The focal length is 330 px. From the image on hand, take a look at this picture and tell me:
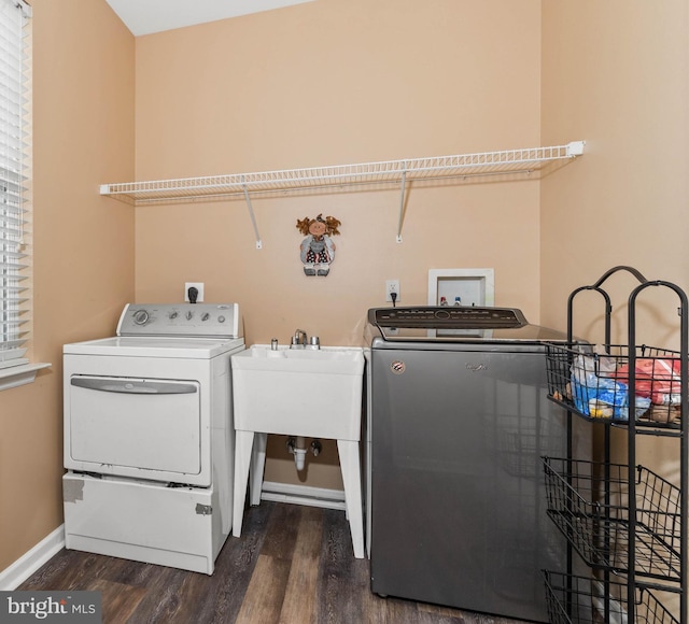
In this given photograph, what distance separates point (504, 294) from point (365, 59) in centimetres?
148

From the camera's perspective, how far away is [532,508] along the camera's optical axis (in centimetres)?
115

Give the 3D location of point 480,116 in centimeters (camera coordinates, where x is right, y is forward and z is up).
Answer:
(71, 172, 101)

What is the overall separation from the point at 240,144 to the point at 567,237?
178 centimetres

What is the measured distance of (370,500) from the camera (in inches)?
50.7

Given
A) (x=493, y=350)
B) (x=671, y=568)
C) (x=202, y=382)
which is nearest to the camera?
(x=671, y=568)

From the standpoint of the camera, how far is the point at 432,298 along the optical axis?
178 centimetres

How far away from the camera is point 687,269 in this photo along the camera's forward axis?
0.86 meters

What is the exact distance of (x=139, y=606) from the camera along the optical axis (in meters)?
1.24

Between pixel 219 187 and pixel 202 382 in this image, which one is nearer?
pixel 202 382

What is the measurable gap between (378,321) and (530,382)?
66 centimetres

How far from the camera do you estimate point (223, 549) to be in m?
1.54

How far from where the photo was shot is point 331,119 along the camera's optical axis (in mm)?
1853

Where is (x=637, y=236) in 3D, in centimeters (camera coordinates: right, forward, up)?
(91, 103, 24)

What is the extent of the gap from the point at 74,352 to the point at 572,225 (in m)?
2.23

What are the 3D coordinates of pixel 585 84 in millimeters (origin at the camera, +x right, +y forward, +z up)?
(946, 1305, 896)

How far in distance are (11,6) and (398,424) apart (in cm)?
230

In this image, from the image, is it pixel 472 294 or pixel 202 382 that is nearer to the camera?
pixel 202 382

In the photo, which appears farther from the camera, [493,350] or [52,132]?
[52,132]

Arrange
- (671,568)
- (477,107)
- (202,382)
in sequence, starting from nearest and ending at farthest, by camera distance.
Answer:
(671,568), (202,382), (477,107)

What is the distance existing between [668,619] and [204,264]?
2.37m

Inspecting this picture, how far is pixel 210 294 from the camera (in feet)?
6.56

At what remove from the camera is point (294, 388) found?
4.79ft
